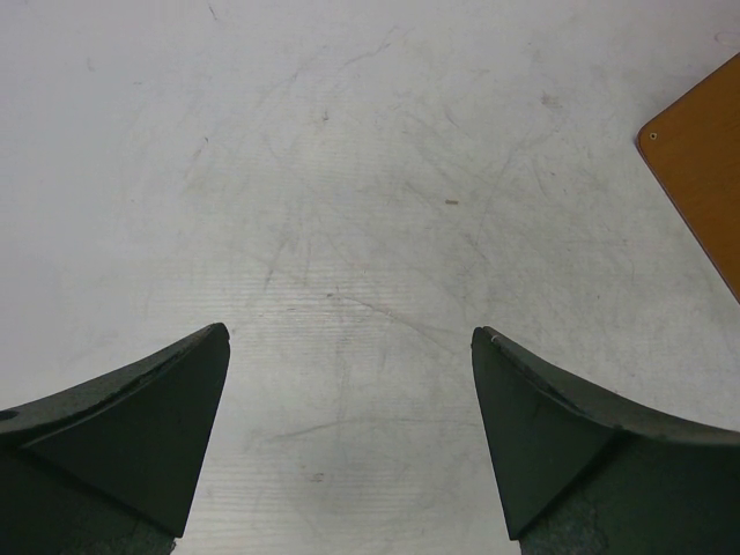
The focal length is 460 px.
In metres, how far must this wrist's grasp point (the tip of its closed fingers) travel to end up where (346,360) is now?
0.19

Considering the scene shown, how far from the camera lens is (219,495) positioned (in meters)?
0.31

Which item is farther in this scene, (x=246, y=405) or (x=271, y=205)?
(x=271, y=205)

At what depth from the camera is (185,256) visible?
341 mm

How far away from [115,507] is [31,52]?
1.375 ft

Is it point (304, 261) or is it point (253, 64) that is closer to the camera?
point (304, 261)

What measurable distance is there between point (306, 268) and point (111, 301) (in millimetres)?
144

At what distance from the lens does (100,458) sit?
7.9 cm

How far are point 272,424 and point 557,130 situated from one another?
33.2 centimetres

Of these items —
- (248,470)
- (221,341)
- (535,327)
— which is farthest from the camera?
(535,327)

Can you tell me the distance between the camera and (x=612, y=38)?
0.41 m

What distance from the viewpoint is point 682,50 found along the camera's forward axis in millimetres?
408

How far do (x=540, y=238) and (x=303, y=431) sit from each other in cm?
23.7

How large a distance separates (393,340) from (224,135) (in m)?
0.21

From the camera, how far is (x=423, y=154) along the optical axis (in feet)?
1.22

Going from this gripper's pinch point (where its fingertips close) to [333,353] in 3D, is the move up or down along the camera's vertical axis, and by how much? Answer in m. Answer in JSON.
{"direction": "down", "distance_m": 0.035}

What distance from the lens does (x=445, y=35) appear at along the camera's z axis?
39.2 centimetres

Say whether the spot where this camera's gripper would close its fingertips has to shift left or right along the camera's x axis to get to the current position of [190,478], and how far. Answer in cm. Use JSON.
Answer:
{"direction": "left", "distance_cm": 4.2}

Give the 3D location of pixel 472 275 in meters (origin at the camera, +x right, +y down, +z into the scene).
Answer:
(0.082, -0.005, 0.355)

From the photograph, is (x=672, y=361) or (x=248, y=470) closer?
(x=248, y=470)

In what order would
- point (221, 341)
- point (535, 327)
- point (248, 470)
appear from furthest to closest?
1. point (535, 327)
2. point (248, 470)
3. point (221, 341)

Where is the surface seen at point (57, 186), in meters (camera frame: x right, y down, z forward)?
(-0.236, -0.073, 0.342)

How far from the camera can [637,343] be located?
35.6 cm

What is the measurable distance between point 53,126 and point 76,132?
0.02 m

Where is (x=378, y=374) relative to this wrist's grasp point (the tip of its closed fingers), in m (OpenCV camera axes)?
(0.013, 0.050, 0.187)

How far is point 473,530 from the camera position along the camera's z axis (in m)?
0.32

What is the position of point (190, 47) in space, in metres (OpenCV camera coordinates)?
(-0.146, -0.193, 0.371)
